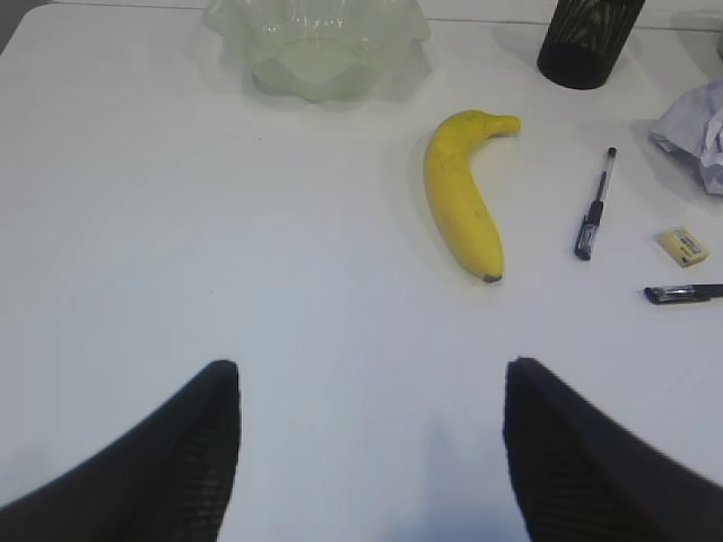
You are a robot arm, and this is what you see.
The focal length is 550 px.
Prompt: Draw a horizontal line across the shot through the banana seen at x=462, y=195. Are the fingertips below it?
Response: Yes.

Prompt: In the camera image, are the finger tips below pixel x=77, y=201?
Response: Yes.

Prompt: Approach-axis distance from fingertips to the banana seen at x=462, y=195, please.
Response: 0.325 m.

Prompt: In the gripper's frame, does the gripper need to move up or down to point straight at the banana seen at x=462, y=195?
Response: Down.

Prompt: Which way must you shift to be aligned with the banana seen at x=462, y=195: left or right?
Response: Right.

